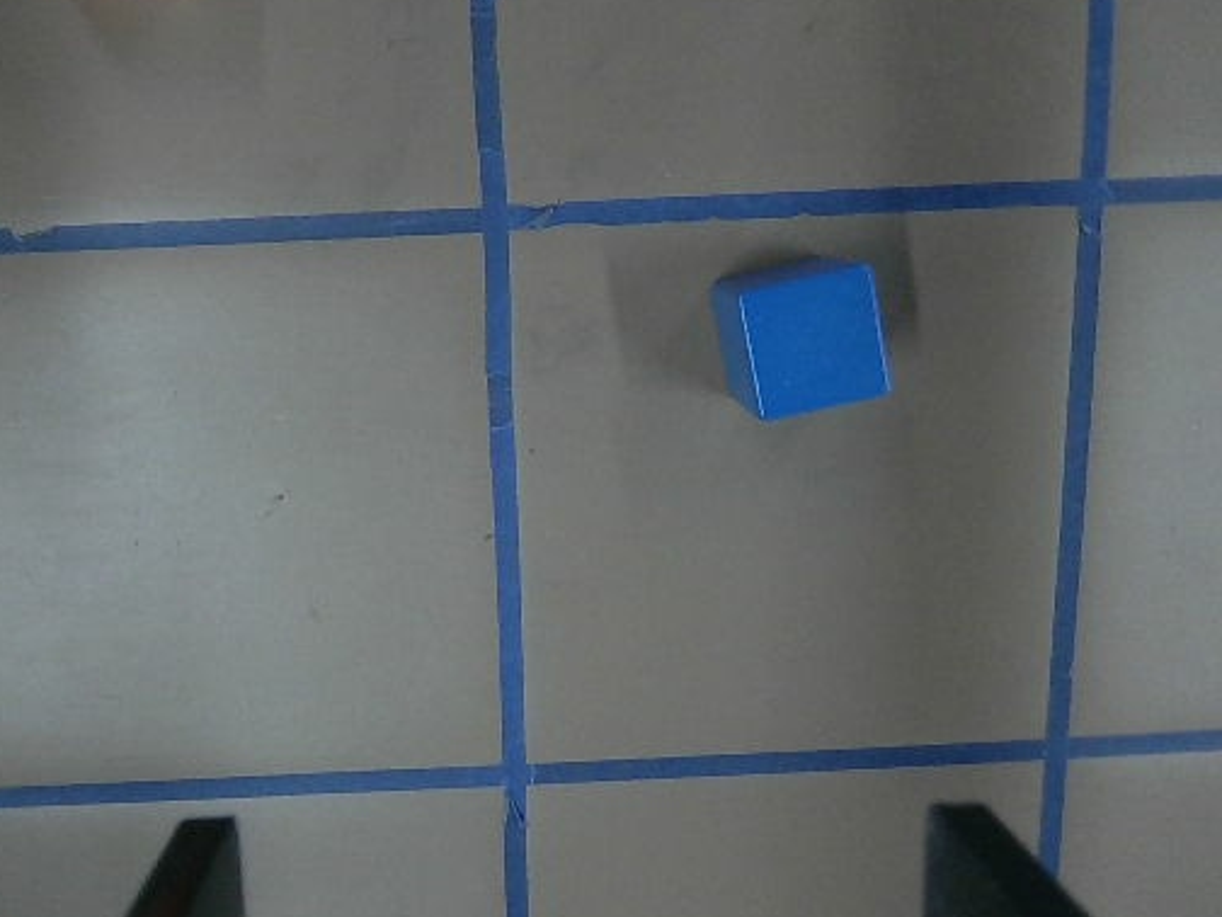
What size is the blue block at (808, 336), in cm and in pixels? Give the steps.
Real size ≈ 5.7 cm
Endpoints: (724, 353), (879, 322)
Size in pixels = √((879 − 724)² + (353 − 322)²) = 158 px
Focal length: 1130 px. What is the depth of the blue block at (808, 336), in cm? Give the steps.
Distance from the camera = focal length × real size / size in pixels = 1130 × 5.7 / 158 = 40.8 cm
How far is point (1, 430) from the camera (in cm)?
46.1
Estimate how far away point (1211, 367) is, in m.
0.463
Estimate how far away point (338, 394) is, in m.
0.461
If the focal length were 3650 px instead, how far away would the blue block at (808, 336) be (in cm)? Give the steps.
Distance from the camera = focal length × real size / size in pixels = 3650 × 5.7 / 158 = 131.7 cm
